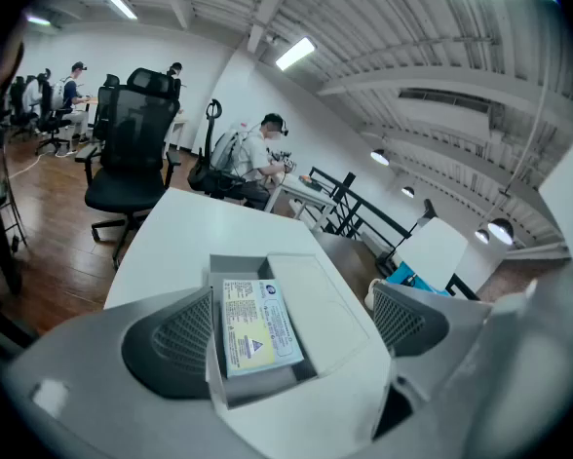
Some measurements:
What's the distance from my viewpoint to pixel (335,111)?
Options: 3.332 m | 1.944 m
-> 3.332 m
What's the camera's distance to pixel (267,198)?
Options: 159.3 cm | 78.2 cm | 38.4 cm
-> 159.3 cm
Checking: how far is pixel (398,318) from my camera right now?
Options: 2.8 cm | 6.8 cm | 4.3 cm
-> 6.8 cm
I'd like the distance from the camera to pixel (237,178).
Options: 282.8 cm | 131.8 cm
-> 131.8 cm
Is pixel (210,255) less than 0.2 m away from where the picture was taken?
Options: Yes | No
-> No
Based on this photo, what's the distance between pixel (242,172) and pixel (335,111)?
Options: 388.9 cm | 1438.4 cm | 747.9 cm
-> 388.9 cm
